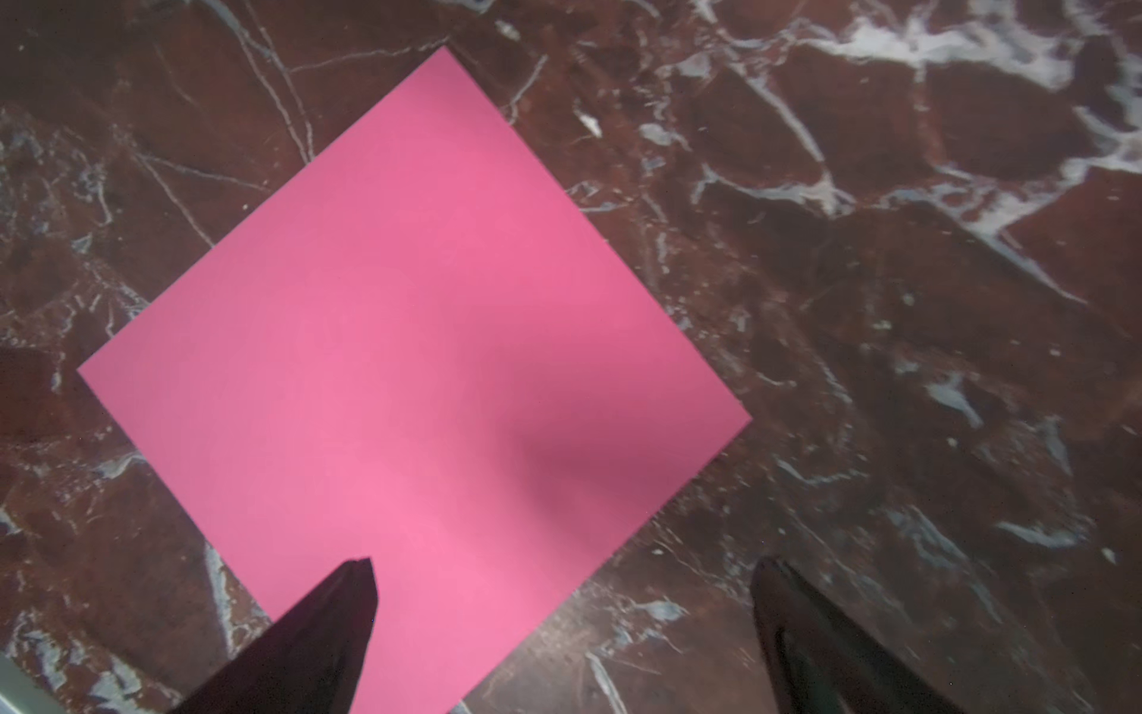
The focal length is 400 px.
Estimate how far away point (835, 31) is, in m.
0.17
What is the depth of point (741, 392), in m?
0.16
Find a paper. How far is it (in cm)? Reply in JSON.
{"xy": [410, 382], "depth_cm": 16.1}
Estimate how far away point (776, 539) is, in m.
0.16
